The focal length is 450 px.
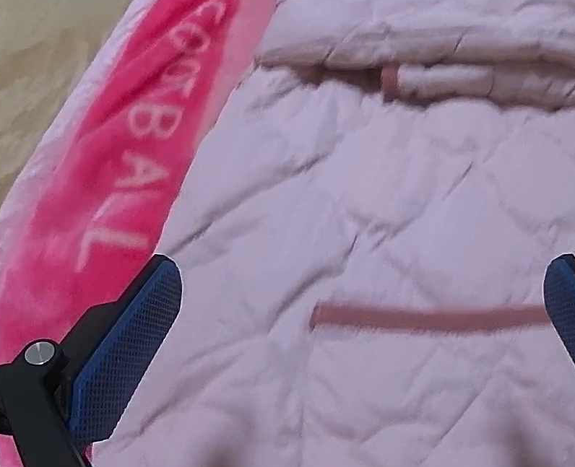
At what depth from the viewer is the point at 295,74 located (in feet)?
0.953

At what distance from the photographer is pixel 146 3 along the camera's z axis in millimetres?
443

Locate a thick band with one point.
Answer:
(505,34)

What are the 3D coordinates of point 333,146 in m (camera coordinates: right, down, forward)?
(0.027, -0.051, 0.254)

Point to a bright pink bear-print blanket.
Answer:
(129, 128)

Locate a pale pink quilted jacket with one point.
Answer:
[433,200]

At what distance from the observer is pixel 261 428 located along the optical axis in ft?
0.566

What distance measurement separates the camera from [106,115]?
331 mm

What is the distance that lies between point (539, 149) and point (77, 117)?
357mm

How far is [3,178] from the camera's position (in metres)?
0.328

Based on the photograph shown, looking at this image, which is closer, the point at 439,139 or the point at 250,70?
the point at 439,139

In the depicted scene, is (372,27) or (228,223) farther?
(372,27)

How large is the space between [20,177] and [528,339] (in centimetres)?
36.2

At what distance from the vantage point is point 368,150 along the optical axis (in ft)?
0.822

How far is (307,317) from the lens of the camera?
198 millimetres

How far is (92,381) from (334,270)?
14.7 cm

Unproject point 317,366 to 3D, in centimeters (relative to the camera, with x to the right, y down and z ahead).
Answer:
(1.1, 5.8, 18.5)

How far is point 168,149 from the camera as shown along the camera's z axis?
0.306m

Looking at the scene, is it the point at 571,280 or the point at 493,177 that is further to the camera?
the point at 493,177

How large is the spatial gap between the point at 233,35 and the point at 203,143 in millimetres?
179
